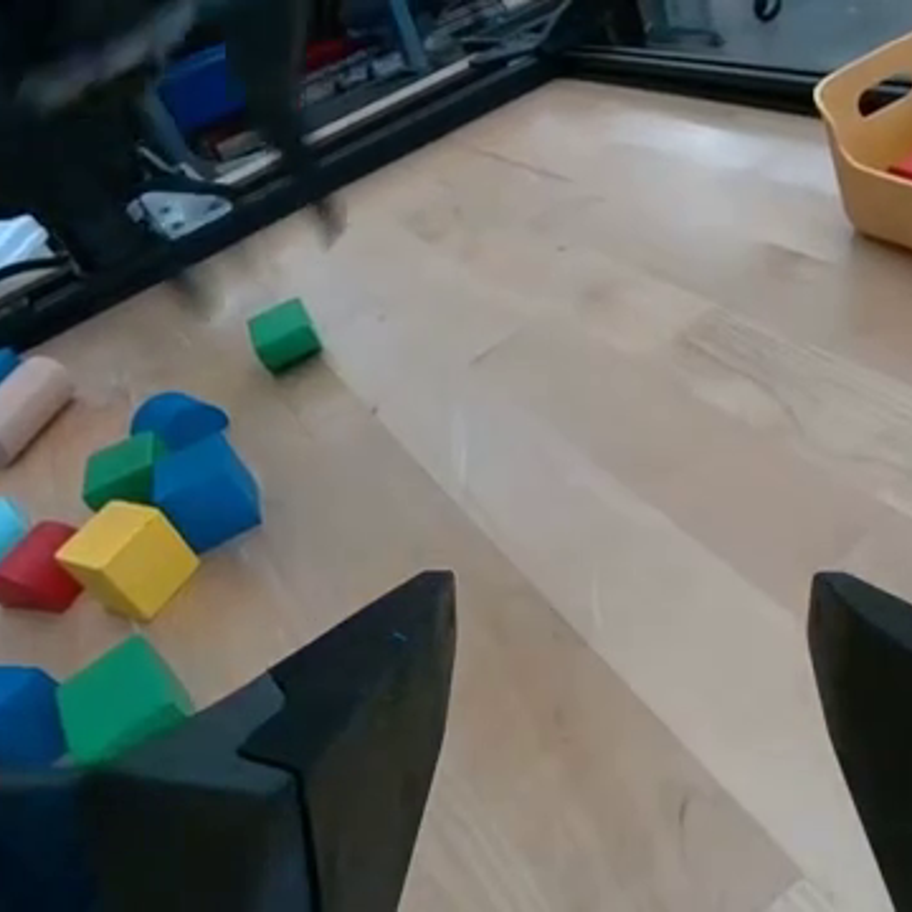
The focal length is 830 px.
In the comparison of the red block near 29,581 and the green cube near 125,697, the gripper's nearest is the green cube.
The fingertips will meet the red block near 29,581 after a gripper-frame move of 21.1 cm to the left, 9.8 cm down and 18.0 cm forward.
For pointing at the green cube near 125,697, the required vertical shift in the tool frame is down.
